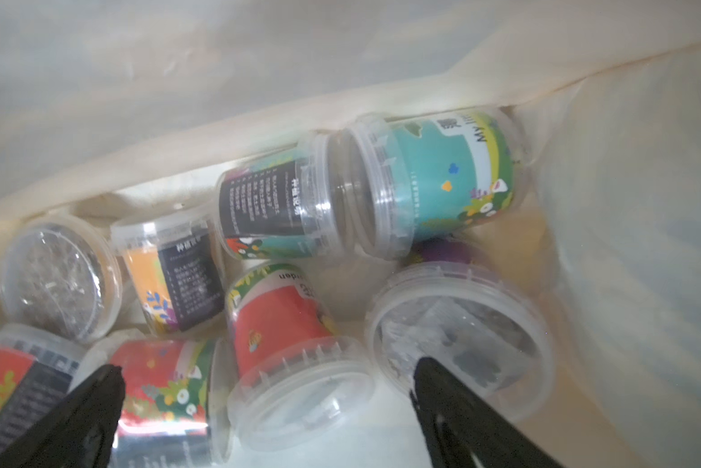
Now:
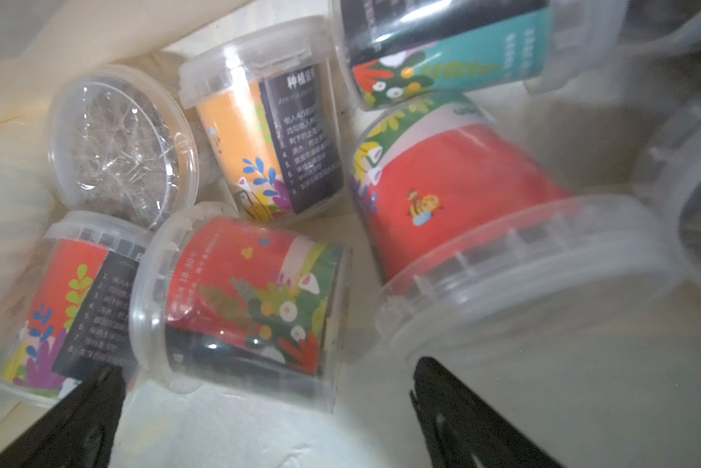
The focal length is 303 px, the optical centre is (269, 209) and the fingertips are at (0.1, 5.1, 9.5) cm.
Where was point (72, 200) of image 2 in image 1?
[12, 311]
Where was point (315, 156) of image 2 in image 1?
[198, 291]
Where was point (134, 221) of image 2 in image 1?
[62, 334]
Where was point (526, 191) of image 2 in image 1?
[302, 331]
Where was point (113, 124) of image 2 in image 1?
[59, 258]
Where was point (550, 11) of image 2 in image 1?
[312, 238]
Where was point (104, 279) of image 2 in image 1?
[26, 384]
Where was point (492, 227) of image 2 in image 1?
[280, 354]
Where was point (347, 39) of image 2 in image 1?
[221, 223]
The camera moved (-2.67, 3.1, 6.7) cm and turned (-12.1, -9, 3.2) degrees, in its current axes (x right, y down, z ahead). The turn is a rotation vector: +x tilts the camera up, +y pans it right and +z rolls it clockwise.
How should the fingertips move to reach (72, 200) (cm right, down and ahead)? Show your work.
Same point in image 1: (12, 311)
Lens distortion: small, but non-square pixels can throw off triangulation
Estimated depth ≈ 14.6 cm
Right of the camera = (x - centre x) × depth / focal length = (72 - 269) × 14.6 / 303 = -9.5 cm
Down from the camera = (y - centre y) × depth / focal length = (200 - 209) × 14.6 / 303 = -0.4 cm
Offset = (right, down, depth) - fingertips = (-9.5, -0.4, 14.6) - (0.1, 5.1, 9.5) = (-9.6, -5.5, 5.1) cm
Between the fingers? no
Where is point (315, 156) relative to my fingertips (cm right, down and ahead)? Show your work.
Same point in image 1: (198, 291)
Lens distortion: small, but non-square pixels can throw off triangulation
Estimated depth ≈ 12.3 cm
Right of the camera ≈ 1.9 cm
Down from the camera ≈ -2.0 cm
Offset = (right, down, depth) - fingertips = (1.9, -2.0, 12.3) - (0.1, 5.1, 9.5) = (1.8, -7.1, 2.8) cm
Between the fingers? no
